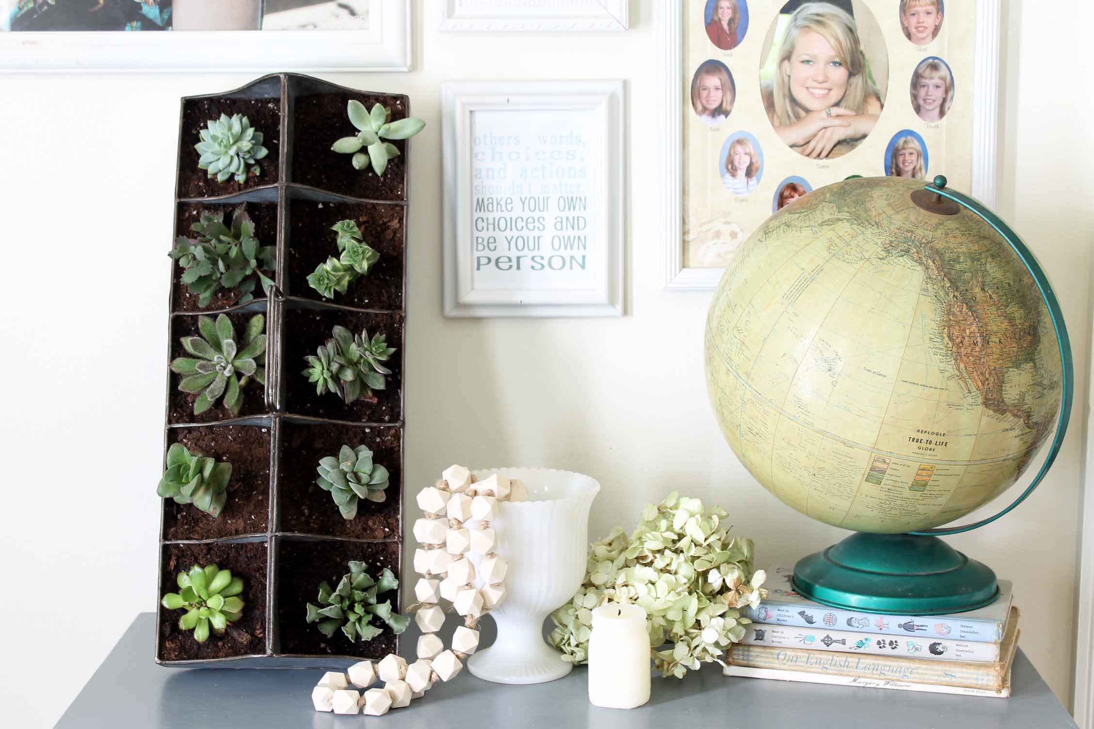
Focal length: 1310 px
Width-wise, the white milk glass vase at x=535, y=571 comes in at 99 mm.
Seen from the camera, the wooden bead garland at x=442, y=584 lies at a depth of 1109 mm.
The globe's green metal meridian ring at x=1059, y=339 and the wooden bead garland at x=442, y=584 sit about 550 mm from each other.
